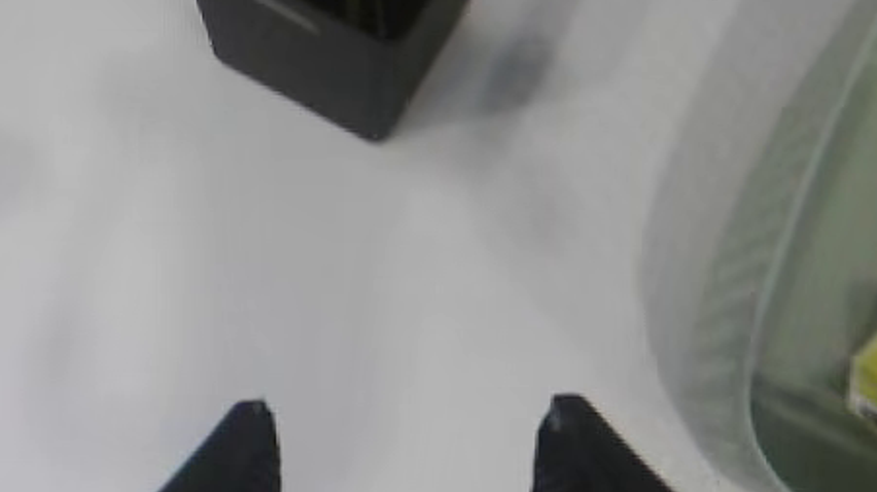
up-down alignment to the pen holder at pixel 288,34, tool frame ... up 7 millimetres
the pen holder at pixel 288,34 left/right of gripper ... left
